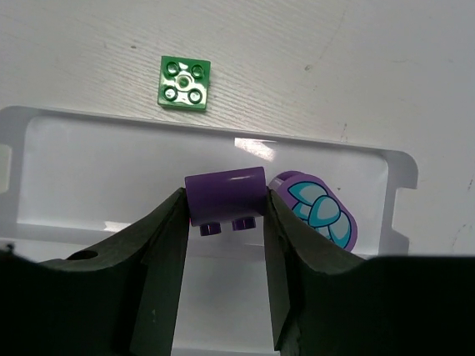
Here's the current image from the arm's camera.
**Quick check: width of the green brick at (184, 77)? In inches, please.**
1.3

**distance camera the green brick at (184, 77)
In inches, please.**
8.2

